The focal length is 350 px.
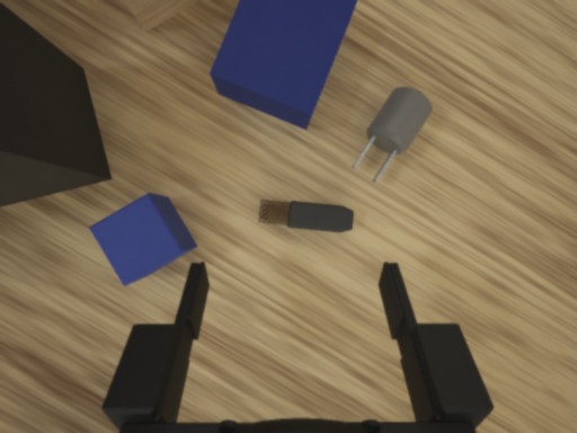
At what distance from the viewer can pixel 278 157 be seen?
0.605 feet

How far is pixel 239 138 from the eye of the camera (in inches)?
7.23

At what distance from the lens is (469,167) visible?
188mm

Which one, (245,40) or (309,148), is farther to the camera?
(309,148)

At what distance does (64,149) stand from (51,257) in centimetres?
6.8

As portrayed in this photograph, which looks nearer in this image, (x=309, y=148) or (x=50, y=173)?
(x=50, y=173)

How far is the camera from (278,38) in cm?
15.9

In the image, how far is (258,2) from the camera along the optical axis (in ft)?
0.521

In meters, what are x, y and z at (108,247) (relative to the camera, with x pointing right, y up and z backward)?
(-0.078, -0.013, -0.151)

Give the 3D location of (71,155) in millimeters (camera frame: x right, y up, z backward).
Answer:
(-92, 26, -147)

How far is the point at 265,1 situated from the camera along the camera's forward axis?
0.159 m

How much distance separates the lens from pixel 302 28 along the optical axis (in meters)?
0.159

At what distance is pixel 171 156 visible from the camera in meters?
0.182

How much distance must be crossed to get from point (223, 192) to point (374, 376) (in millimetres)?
127

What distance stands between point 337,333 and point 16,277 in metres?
0.169

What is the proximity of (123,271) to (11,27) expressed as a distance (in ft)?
0.332
